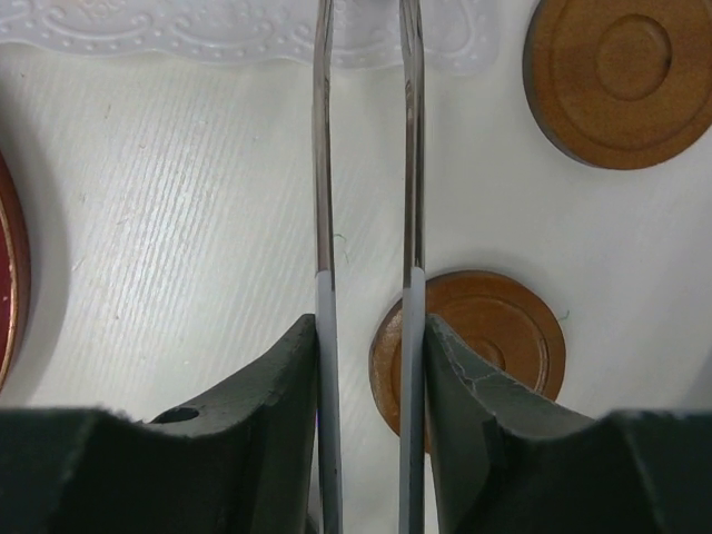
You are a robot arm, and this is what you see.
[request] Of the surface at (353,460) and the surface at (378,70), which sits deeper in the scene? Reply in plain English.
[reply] The surface at (353,460), I'd say.
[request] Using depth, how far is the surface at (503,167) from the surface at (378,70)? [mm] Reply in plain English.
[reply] It's about 80 mm.
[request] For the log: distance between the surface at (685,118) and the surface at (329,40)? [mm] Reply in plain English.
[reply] About 184 mm.
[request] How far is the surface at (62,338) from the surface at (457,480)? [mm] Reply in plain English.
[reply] Roughly 235 mm in a straight line.
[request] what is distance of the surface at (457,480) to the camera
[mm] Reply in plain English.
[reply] Its depth is about 95 mm.
